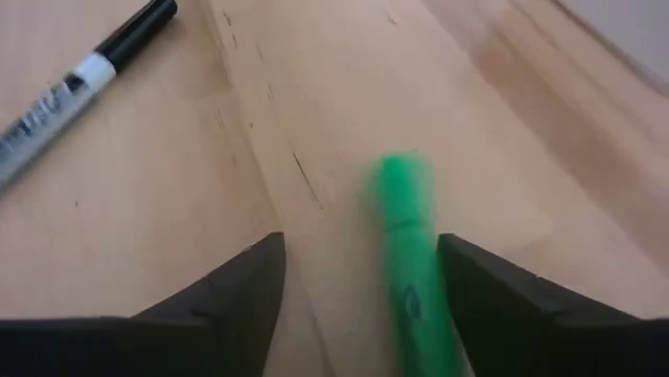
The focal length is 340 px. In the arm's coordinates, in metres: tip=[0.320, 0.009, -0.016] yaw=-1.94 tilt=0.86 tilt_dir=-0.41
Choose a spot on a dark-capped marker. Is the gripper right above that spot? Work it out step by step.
Dark-capped marker: at (52, 113)
Going straight down, the gripper lands at: (364, 248)
Error right in the image ≈ -0.114 m
Error up in the image ≈ 0.048 m
Image right, in the arm's axes = (cos(yaw), sin(yaw)) = (cos(-1.94), sin(-1.94)) = (-0.361, -0.933)
Image up, in the arm's axes = (-sin(yaw), cos(yaw)) = (0.933, -0.361)
Move = error right * image right + error up * image up = -0.114 * (-0.361, -0.933) + 0.048 * (0.933, -0.361) = (0.086, 0.089) m
Goal = tip + move = (0.320, 0.009) + (0.086, 0.089) = (0.406, 0.098) m
Length of the move = sqrt(0.086^2 + 0.089^2) = 0.124 m
Lined up (within 0.02 m)? 0.124 >= 0.02, so no
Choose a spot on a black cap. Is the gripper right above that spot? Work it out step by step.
Black cap: at (121, 46)
Going straight down, the gripper lands at: (364, 248)
Error right in the image ≈ -0.098 m
Error up in the image ≈ 0.081 m
Image right, in the arm's axes = (cos(yaw), sin(yaw)) = (cos(-1.94), sin(-1.94)) = (-0.361, -0.933)
Image up, in the arm's axes = (-sin(yaw), cos(yaw)) = (0.933, -0.361)
Move = error right * image right + error up * image up = -0.098 * (-0.361, -0.933) + 0.081 * (0.933, -0.361) = (0.111, 0.062) m
Goal = tip + move = (0.320, 0.009) + (0.111, 0.062) = (0.431, 0.071) m
Length of the move = sqrt(0.111^2 + 0.062^2) = 0.127 m
Lined up (within 0.02 m)? 0.127 >= 0.02, so no
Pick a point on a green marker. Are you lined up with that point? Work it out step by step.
Green marker: at (429, 349)
Going straight down, the gripper lands at: (364, 248)
Error right in the image ≈ 0.015 m
Error up in the image ≈ -0.030 m
Image right, in the arm's axes = (cos(yaw), sin(yaw)) = (cos(-1.94), sin(-1.94)) = (-0.361, -0.933)
Image up, in the arm's axes = (-sin(yaw), cos(yaw)) = (0.933, -0.361)
Move = error right * image right + error up * image up = 0.015 * (-0.361, -0.933) + (-0.030) * (0.933, -0.361) = (-0.033, -0.003) m
Goal = tip + move = (0.320, 0.009) + (-0.033, -0.003) = (0.287, 0.006) m
Length of the move = sqrt((-0.033)^2 + (-0.003)^2) = 0.033 m
Lined up (within 0.02 m)? 0.033 >= 0.02, so no
